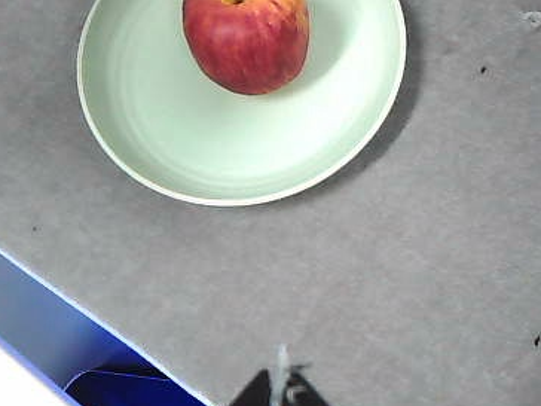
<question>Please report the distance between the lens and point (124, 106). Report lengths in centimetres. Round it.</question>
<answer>About 43 centimetres</answer>
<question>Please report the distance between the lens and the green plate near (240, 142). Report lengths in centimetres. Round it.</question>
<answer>About 42 centimetres</answer>
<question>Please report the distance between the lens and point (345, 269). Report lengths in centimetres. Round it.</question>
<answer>About 38 centimetres</answer>
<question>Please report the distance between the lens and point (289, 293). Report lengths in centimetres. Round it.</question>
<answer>About 38 centimetres</answer>
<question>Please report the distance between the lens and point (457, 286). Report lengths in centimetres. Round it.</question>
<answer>About 37 centimetres</answer>
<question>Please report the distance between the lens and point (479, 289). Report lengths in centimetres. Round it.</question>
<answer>About 37 centimetres</answer>
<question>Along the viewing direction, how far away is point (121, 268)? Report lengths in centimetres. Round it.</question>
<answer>About 40 centimetres</answer>
